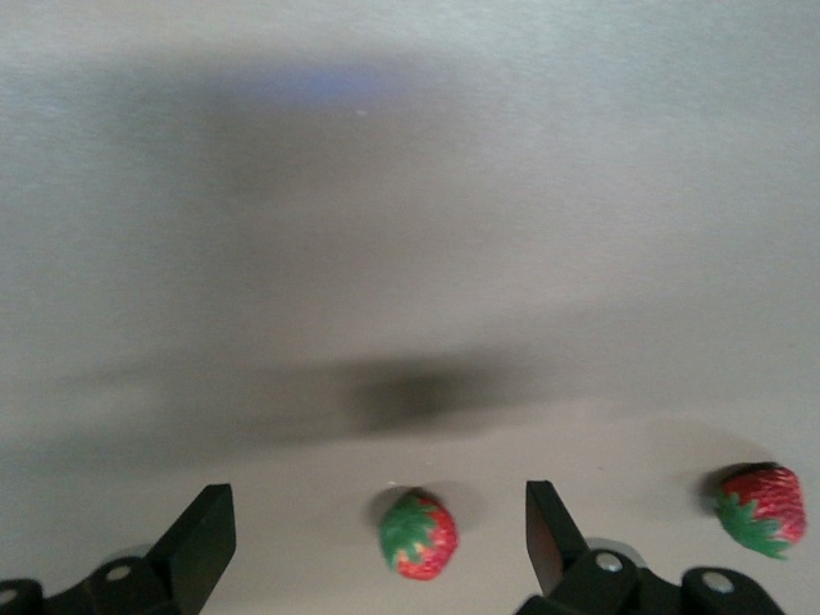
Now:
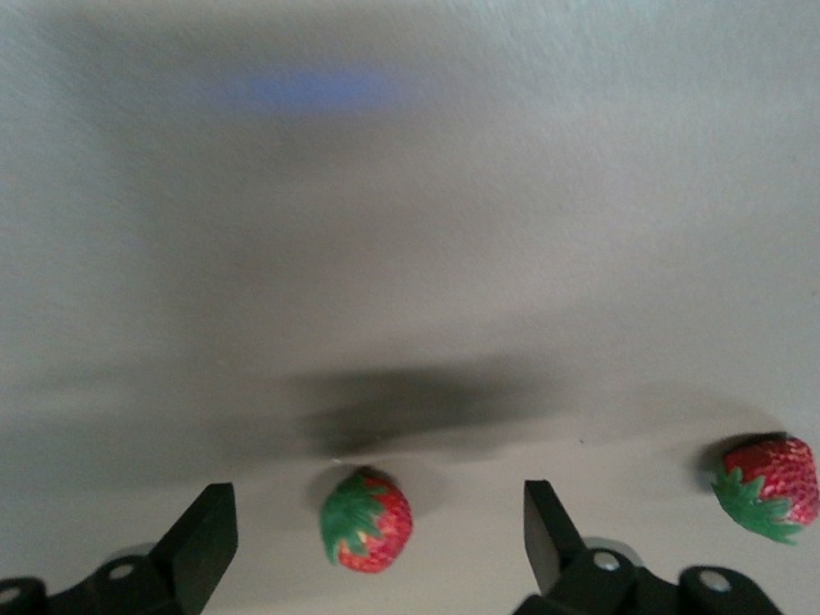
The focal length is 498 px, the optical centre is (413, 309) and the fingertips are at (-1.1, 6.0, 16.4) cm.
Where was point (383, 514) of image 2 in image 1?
[435, 528]
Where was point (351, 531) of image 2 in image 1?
[408, 542]
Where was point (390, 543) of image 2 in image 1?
[441, 553]
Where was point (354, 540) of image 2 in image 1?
[411, 550]
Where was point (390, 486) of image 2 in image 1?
[439, 505]
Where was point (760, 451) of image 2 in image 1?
[753, 478]
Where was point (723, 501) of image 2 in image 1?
[723, 522]
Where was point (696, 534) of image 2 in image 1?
[701, 551]
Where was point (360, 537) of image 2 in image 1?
[416, 547]
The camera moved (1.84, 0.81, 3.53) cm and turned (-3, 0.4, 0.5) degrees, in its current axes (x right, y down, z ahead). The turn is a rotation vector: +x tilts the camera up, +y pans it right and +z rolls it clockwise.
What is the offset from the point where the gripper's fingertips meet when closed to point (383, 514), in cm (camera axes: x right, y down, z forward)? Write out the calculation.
Same point in image 1: (435, 528)
Lens distortion: small
Without the rotation = (435, 528) rotated by (3, -0.4, -0.5) degrees = (433, 497)
Shift in x = 433 − 383 = 50 px
Pixels from centre = 433 − 413 = 20 px
Depth = (focal length × move right − pixels from centre × move ahead) / shift = (498 × 1.84 − 20 × 3.53) / 50 = (916.32 − 70.6) / 50 = 845.72 / 50 = 16.9 cm
Right of the camera = (x − centre x) × depth / focal length = (383 − 413) × 16.9 / 498 = -1.0 cm
Down from the camera = (y − centre y) × depth / focal length = (514 − 309) × 16.9 / 498 = 7.0 cm
Offset = (right, down, depth) − fingertips = (-1.0, 7.0, 16.9) − (-1.1, 6.0, 16.4) = (0.1, 1.0, 0.5) cm
Between the fingers? maybe
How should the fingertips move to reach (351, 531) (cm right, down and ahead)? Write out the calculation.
Same point in image 1: (408, 542)
Lens distortion: small
Without the rotation = (408, 542) rotated by (3, -0.4, -0.5) degrees = (407, 511)
Shift in x = 407 − 351 = 56 px
Pixels from centre = 407 − 413 = -6 px
Depth = (focal length × move right − pixels from centre × move ahead) / shift = (498 × 1.84 − (-6) × 3.53) / 56 = (916.32 − (-21.18)) / 56 = 937.5 / 56 = 16.7 cm
Right of the camera = (x − centre x) × depth / focal length = (351 − 413) × 16.7 / 498 = -2.1 cm
Down from the camera = (y − centre y) × depth / focal length = (531 − 309) × 16.7 / 498 = 7.4 cm
Offset = (right, down, depth) − fingertips = (-2.1, 7.4, 16.7) − (-1.1, 6.0, 16.4) = (-1.0, 1.4, 0.3) cm
Between the fingers? maybe
